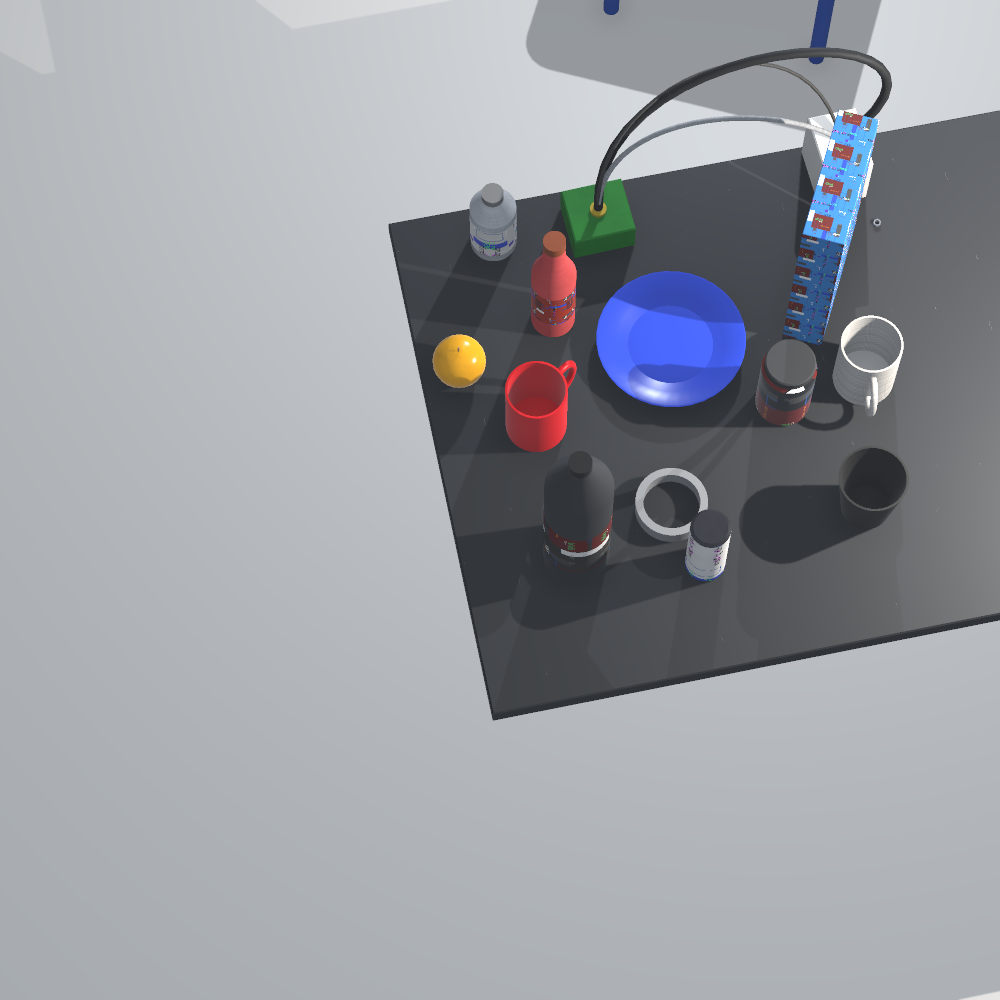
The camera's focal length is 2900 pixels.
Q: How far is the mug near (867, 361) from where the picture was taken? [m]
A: About 3.93 m from the camera.
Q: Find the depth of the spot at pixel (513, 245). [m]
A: 3.99 m or so.
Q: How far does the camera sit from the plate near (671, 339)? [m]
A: That's 3.95 m.
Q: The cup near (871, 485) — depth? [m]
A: It's 3.86 m away.
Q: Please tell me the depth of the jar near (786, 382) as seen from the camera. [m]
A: About 3.78 m.
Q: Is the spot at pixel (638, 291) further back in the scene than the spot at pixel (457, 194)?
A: no
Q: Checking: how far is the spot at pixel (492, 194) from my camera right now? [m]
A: About 3.88 m.
